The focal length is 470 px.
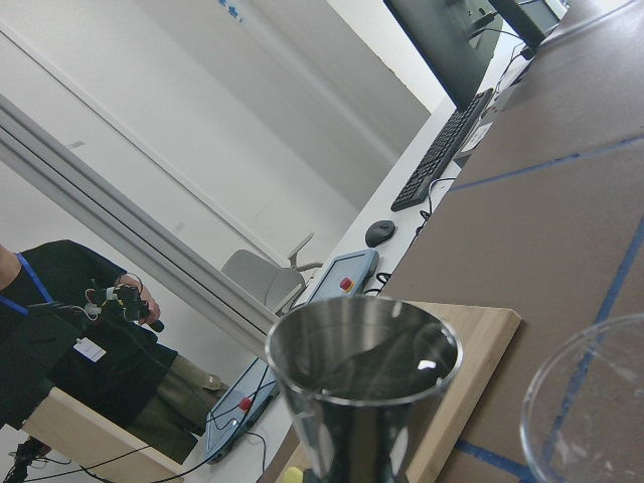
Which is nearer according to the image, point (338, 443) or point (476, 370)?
point (338, 443)

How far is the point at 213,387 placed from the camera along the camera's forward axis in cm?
171.7

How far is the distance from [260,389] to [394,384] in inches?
38.29

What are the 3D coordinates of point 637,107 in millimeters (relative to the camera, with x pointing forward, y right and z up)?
(565, 383, 166)

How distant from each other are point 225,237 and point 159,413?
1.206 metres

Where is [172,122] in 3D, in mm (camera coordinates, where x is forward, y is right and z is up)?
(2578, -825, 669)

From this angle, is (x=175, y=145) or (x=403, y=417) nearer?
(x=403, y=417)

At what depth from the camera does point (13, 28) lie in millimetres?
2319

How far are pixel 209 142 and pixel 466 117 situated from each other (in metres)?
1.706

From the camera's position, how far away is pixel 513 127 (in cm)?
79.8

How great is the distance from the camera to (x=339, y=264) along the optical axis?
4.163ft

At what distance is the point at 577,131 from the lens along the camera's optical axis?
2.083ft

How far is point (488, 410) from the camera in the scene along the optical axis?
433mm

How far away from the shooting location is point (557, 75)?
2.619ft

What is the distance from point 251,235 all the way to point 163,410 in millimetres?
1244

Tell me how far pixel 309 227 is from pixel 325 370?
264.3 cm

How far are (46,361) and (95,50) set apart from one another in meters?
1.960

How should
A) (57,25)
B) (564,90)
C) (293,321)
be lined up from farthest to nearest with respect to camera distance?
1. (57,25)
2. (564,90)
3. (293,321)

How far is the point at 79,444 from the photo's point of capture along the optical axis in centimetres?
111.4

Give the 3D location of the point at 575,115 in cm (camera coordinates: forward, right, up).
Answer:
(66.9, 36.3, 18.4)

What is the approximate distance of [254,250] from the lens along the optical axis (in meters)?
2.683

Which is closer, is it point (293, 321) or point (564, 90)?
point (293, 321)

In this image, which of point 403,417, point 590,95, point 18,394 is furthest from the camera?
point 18,394
